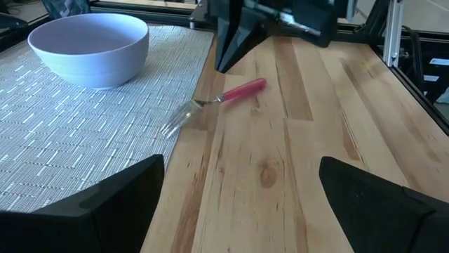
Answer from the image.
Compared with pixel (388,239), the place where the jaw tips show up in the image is higher.
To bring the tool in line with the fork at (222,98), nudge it left.
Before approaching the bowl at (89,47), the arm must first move 23.8 centimetres left and 5.4 centimetres up.
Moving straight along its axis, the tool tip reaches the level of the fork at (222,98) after 23.4 centimetres.
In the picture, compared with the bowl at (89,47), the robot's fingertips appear lower.
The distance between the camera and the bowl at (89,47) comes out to 37.3 centimetres.
